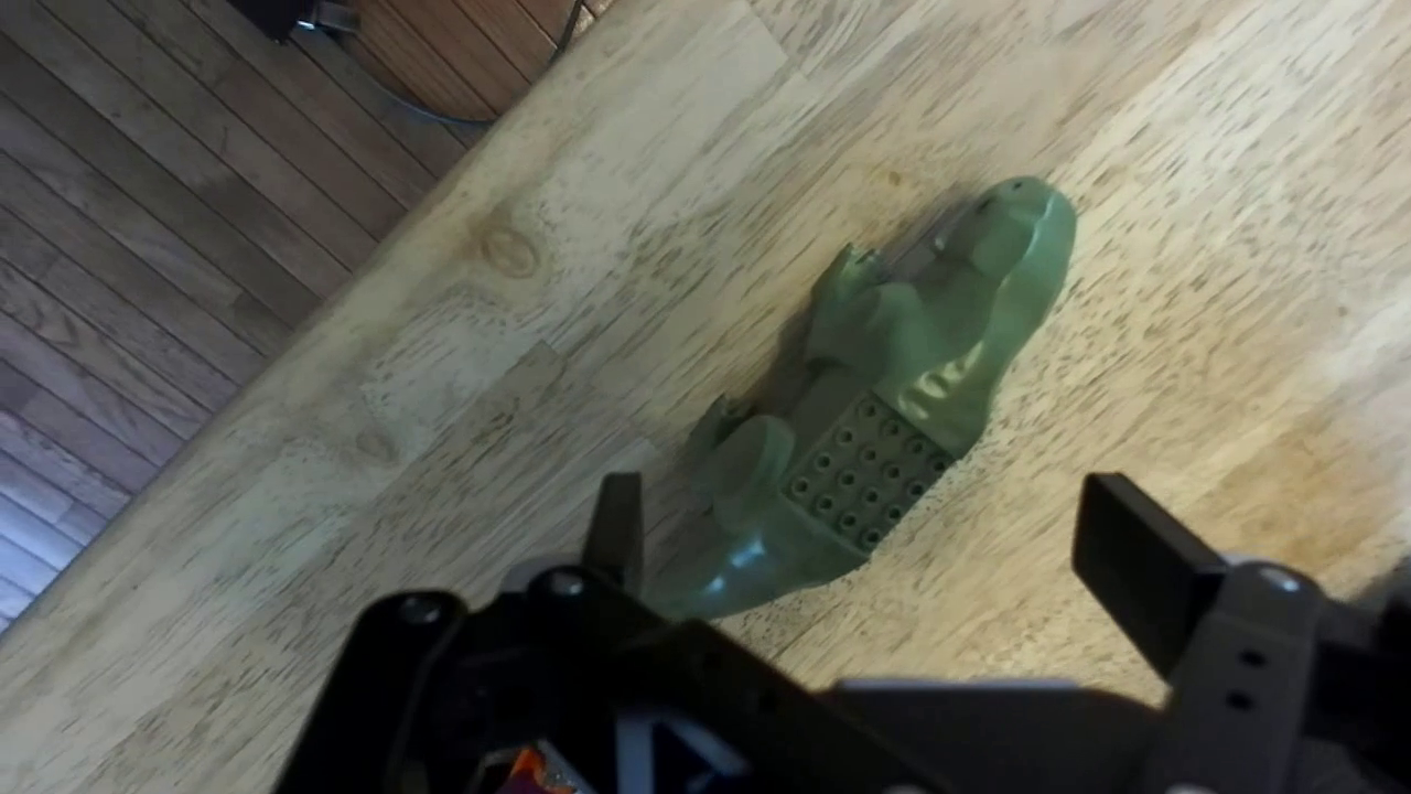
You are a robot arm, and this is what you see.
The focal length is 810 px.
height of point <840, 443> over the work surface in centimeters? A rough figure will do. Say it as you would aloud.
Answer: Five centimetres
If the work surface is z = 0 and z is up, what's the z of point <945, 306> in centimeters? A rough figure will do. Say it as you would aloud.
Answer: Five centimetres
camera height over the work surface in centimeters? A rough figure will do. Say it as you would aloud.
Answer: Twenty-two centimetres
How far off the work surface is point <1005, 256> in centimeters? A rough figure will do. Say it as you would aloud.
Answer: Five centimetres
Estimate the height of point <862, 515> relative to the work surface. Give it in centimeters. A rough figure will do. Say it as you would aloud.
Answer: Five centimetres
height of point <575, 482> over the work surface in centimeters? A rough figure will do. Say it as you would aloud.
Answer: Zero centimetres
